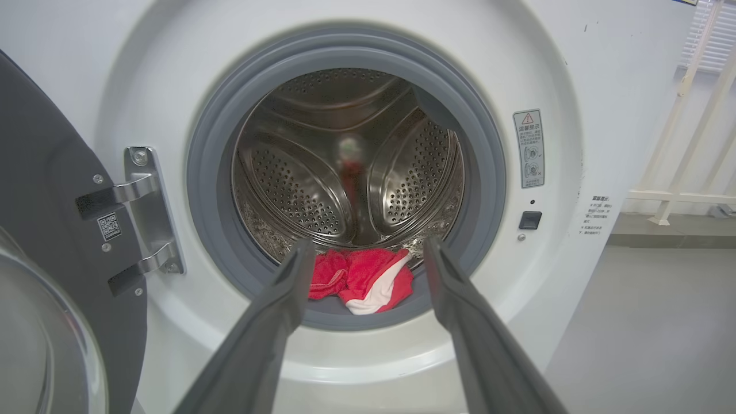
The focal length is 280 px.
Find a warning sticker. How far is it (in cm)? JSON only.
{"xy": [527, 118], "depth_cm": 27.4}
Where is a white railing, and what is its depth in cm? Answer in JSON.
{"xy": [673, 196], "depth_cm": 135.6}
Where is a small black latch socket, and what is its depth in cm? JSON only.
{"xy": [530, 216], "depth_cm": 32.1}
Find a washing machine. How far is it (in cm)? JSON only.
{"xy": [231, 127], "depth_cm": 25.9}
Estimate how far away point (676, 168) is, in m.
1.318
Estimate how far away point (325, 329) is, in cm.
37.5
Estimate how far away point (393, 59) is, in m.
0.242
